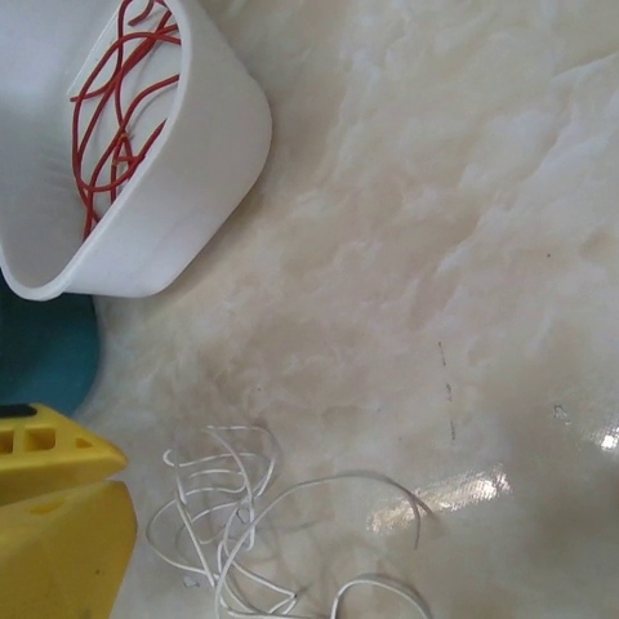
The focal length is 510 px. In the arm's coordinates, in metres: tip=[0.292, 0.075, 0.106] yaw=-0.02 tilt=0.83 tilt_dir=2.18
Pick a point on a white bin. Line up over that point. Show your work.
White bin: at (32, 48)
Going straight down, the gripper lands at: (534, 460)
Error right in the image ≈ -0.318 m
Error up in the image ≈ 0.266 m
Image right, in the arm's axes = (cos(yaw), sin(yaw)) = (cos(-0.02), sin(-0.02)) = (1.000, -0.020)
Image up, in the arm's axes = (-sin(yaw), cos(yaw)) = (0.020, 1.000)
Move = error right × image right + error up × image up = -0.318 × (1.000, -0.020) + 0.266 × (0.020, 1.000) = (-0.313, 0.272) m
Target = tip + move = (0.292, 0.075) + (-0.313, 0.272) = (-0.021, 0.347) m
Distance to move = √((-0.313)² + 0.272²) = 0.415 m
Lined up before the move (within 0.02 m)? 0.415 ≥ 0.02, so no
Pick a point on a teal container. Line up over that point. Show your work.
Teal container: at (32, 348)
Going straight down, the gripper lands at: (534, 460)
Error right in the image ≈ -0.251 m
Error up in the image ≈ 0.050 m
Image right, in the arm's axes = (cos(yaw), sin(yaw)) = (cos(-0.02), sin(-0.02)) = (1.000, -0.020)
Image up, in the arm's axes = (-sin(yaw), cos(yaw)) = (0.020, 1.000)
Move = error right × image right + error up × image up = -0.251 × (1.000, -0.020) + 0.050 × (0.020, 1.000) = (-0.250, 0.055) m
Target = tip + move = (0.292, 0.075) + (-0.250, 0.055) = (0.042, 0.130) m
Distance to move = √((-0.250)² + 0.055²) = 0.256 m
Lined up before the move (within 0.02 m)? 0.256 ≥ 0.02, so no
